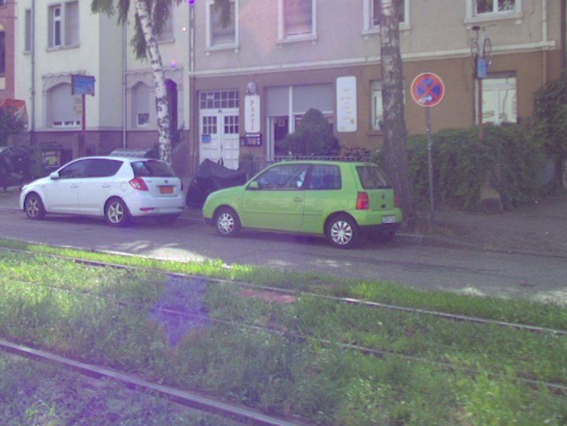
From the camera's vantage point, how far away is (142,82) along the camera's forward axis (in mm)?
29275

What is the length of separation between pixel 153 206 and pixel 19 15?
23053 mm

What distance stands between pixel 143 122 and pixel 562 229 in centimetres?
1972

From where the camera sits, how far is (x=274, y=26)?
2601 cm

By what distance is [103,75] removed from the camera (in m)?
28.8

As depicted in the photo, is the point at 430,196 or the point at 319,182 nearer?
the point at 319,182

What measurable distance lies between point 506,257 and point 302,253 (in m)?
3.04

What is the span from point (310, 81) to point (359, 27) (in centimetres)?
246

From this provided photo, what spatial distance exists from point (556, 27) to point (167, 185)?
41.5 feet

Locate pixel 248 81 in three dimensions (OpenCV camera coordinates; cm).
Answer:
(-131, -471, 2667)

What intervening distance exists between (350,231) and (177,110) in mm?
18735

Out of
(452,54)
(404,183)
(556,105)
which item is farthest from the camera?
(452,54)

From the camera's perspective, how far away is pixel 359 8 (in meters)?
24.3

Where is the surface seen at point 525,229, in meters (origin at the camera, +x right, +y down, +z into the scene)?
(4.36, 0.24, 14.61)

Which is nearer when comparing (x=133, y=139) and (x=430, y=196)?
(x=430, y=196)

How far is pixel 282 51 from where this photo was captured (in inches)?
1019

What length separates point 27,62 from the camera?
1216 inches

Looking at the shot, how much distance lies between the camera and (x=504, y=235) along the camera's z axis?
14.0 meters

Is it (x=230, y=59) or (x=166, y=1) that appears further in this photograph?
(x=230, y=59)

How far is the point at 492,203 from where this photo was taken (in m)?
16.8

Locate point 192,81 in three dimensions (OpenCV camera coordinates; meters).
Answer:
(-3.53, -4.95, 27.95)

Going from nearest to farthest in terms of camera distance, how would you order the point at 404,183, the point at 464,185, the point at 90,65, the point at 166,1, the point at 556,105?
1. the point at 404,183
2. the point at 464,185
3. the point at 166,1
4. the point at 556,105
5. the point at 90,65

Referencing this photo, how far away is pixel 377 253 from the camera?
1187 cm
